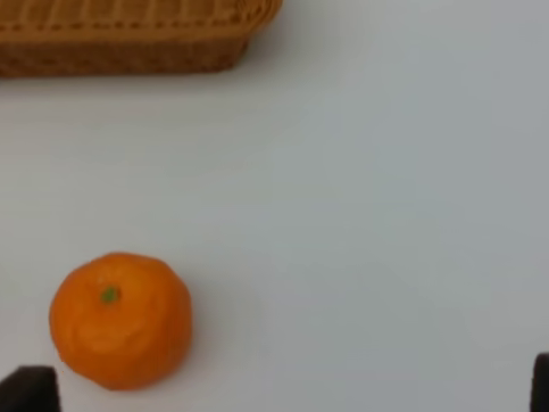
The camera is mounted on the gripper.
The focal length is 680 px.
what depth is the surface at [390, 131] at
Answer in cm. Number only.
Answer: 47.3
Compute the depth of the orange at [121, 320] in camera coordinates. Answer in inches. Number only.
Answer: 13.4
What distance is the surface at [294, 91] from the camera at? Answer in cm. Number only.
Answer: 49.9
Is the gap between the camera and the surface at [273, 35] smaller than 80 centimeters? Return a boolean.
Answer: True
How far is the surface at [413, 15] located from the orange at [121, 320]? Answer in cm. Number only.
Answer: 34.5
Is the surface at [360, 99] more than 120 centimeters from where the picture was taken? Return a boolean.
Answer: False
